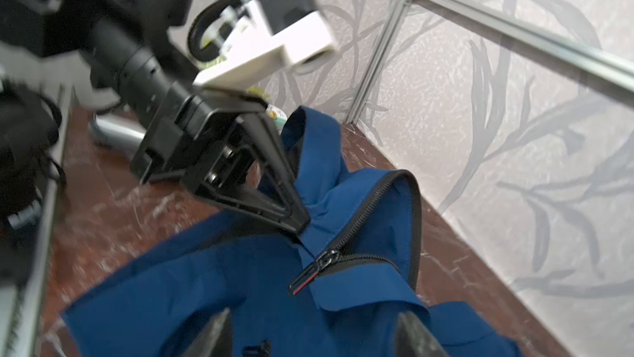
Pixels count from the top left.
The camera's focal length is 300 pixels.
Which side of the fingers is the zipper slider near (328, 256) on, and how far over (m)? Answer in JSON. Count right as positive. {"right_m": 0.013}
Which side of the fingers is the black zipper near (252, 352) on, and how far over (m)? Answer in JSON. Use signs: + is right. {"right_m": -0.051}
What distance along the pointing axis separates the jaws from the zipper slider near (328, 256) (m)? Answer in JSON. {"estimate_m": 0.080}
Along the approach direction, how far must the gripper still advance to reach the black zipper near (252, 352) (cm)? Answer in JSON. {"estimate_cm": 10.8}
